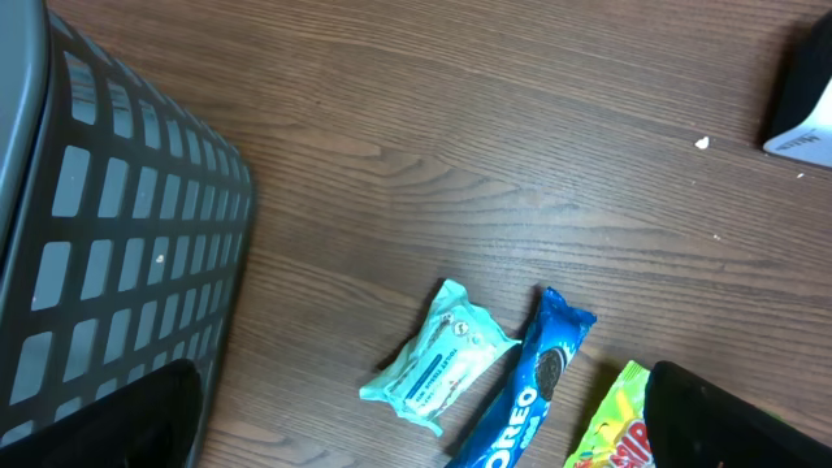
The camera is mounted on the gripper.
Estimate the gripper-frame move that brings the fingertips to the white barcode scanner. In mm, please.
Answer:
right: 296mm, then up: 7mm, then forward: 257mm
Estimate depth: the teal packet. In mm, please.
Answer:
~357mm
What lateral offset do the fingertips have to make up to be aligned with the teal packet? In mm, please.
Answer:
right: 36mm
